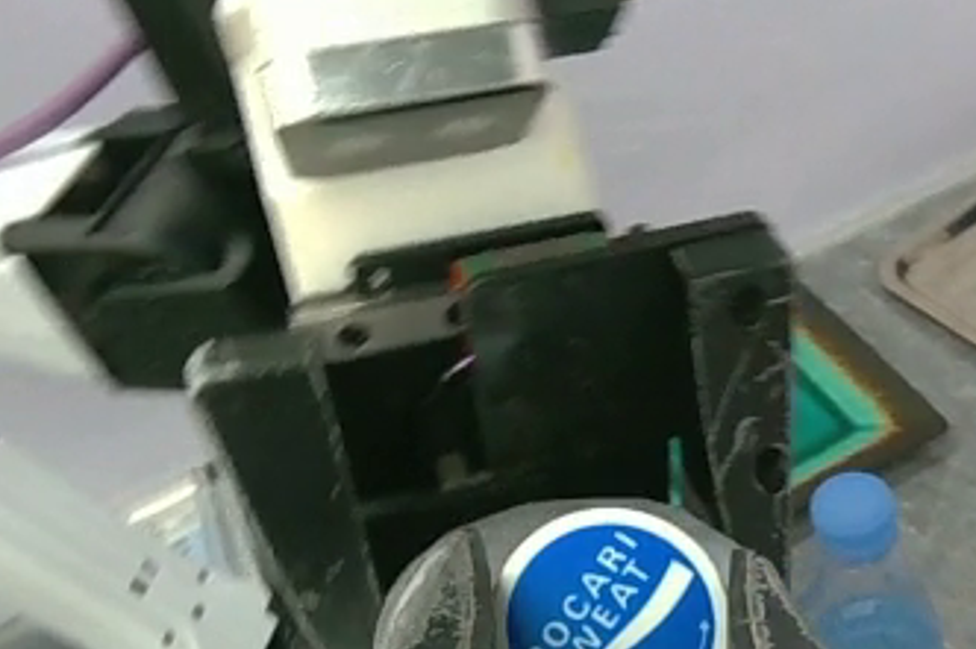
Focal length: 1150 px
<question>Compared to the blue-white label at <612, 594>, is the blue cap at <856, 506> more to the left or to the right in this photo?</question>
<answer>Right.</answer>
<question>Given a 5.8 centimeters finger opening, is the blue cap at <856, 506> narrow enough? Write 1 for yes and 0 for no.</question>
<answer>1</answer>
<question>Does moving the blue cap at <856, 506> to where the blue-white label is mean moving it farther from the camera or closer to the camera?</question>
<answer>Closer.</answer>
